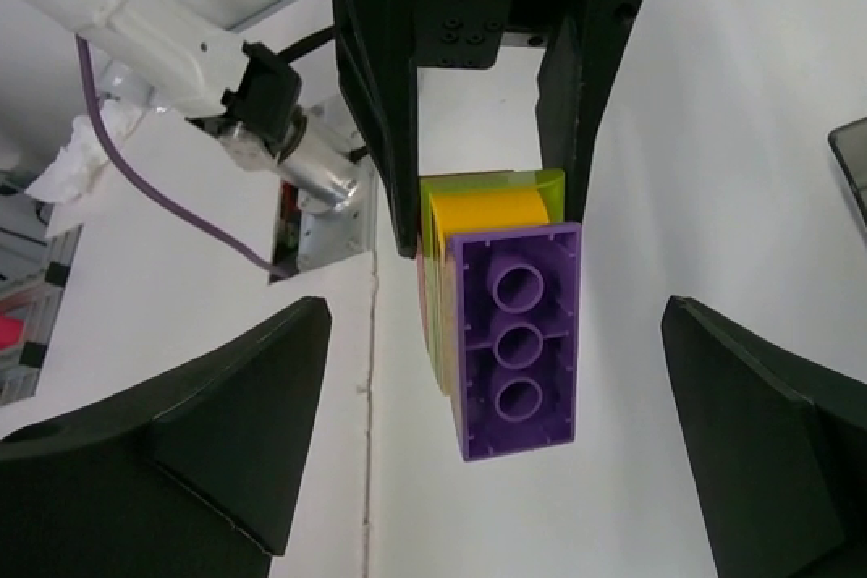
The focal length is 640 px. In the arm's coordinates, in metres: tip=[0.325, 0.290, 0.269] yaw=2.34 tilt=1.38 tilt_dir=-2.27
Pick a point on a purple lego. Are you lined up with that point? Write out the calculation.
Purple lego: at (518, 276)
Where the gripper would land, going straight down: (507, 324)
Offset right in the picture: about 0.004 m
Offset up in the picture: about 0.011 m
Picture right, in the arm's axes = (cos(yaw), sin(yaw)) = (cos(2.34), sin(2.34)) = (-0.696, 0.718)
Picture up, in the arm's axes = (-sin(yaw), cos(yaw)) = (-0.718, -0.696)
Move = offset right * picture right + offset up * picture up = 0.004 * (-0.696, 0.718) + 0.011 * (-0.718, -0.696) = (-0.011, -0.005) m
New position = tip + move = (0.325, 0.290) + (-0.011, -0.005) = (0.314, 0.285) m
Length of the move = sqrt((-0.011)^2 + (-0.005)^2) = 0.012 m
Lined up (within 0.02 m)? 0.012 < 0.02, so yes
